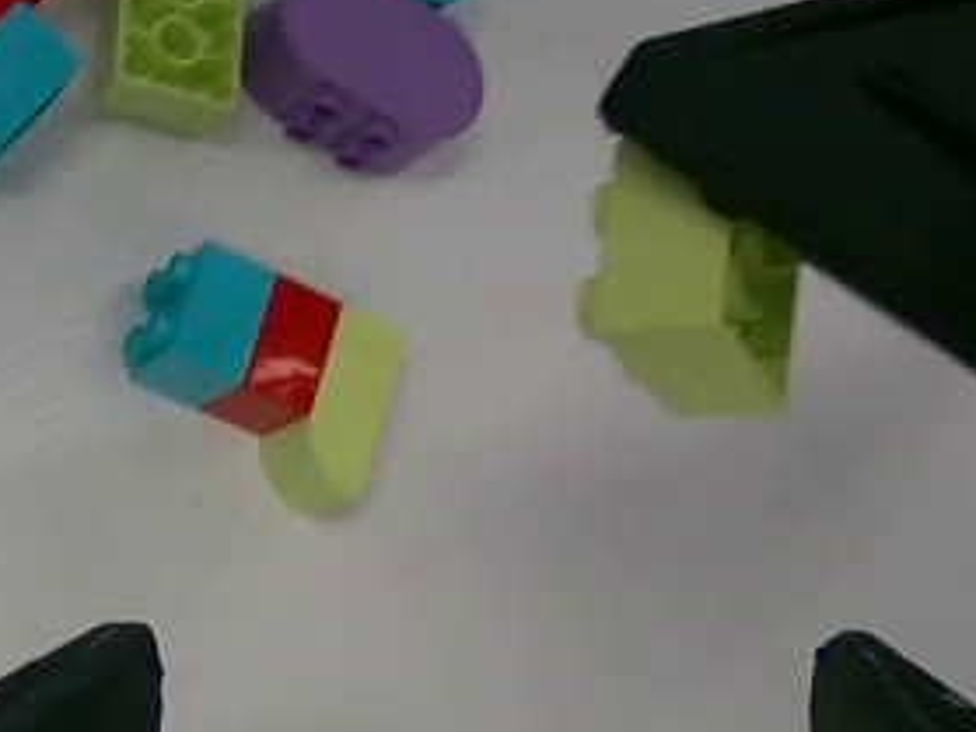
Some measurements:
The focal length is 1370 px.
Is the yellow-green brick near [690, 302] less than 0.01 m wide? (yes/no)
no

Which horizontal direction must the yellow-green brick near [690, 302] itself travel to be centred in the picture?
left

